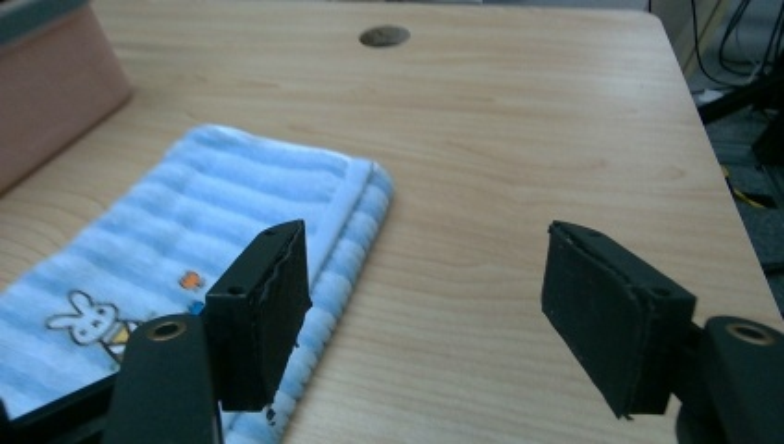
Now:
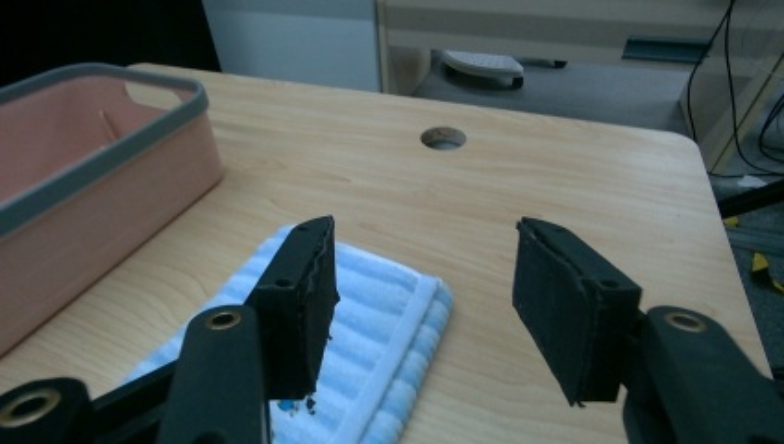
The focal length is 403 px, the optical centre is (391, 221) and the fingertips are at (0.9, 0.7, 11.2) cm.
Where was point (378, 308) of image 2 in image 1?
[302, 199]
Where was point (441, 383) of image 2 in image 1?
[381, 274]
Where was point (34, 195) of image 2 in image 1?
out of view
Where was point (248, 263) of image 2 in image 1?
[154, 170]
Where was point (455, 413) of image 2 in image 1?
[398, 302]
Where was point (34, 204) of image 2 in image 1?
out of view
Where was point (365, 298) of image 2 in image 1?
[288, 192]
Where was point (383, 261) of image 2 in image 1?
[309, 150]
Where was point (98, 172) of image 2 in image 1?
out of view
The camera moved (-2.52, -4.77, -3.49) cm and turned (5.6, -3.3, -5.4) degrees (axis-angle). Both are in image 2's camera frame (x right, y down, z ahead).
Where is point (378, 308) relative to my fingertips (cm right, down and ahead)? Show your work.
In image 1: (302, 199)
Lens distortion: small
With the camera's turn undone = (302, 199) rotated by (-5.6, 3.3, 5.4) degrees = (327, 231)
Shift in y = 231 - 308 = -77 px
Pixels from centre = 231 - 221 = 10 px
Depth = (focal length · move down - pixels from centre · move ahead) / shift = (403 · (-4.77) - 10 · (-3.49)) / (-77) = (-1922.31 - (-34.9)) / (-77) = -1887.41 / (-77) = 24.5 cm
Right of the camera = (x - centre x) · depth / focal length = (378 - 391) · 24.5 / 403 = -0.8 cm
Down from the camera = (y - centre y) · depth / focal length = (308 - 221) · 24.5 / 403 = 5.3 cm
Offset = (right, down, depth) - fingertips = (-0.8, 5.3, 24.5) - (0.9, 0.7, 11.2) = (-1.7, 4.6, 13.3) cm
Between the fingers? no
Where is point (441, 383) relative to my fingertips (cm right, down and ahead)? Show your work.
In image 1: (381, 274)
Lens distortion: small
With the camera's turn undone = (381, 274) rotated by (-5.6, 3.3, 5.4) degrees = (397, 315)
Shift in y = 315 - 383 = -68 px
Pixels from centre = 315 - 221 = 94 px
Depth = (focal length · move down - pixels from centre · move ahead) / shift = (403 · (-4.77) - 94 · (-3.49)) / (-68) = (-1922.31 - (-328.06)) / (-68) = -1594.25 / (-68) = 23.4 cm
Right of the camera = (x - centre x) · depth / focal length = (441 - 391) · 23.4 / 403 = 2.9 cm
Down from the camera = (y - centre y) · depth / focal length = (383 - 221) · 23.4 / 403 = 9.4 cm
Offset = (right, down, depth) - fingertips = (2.9, 9.4, 23.4) - (0.9, 0.7, 11.2) = (2.0, 8.7, 12.2) cm
Between the fingers? no
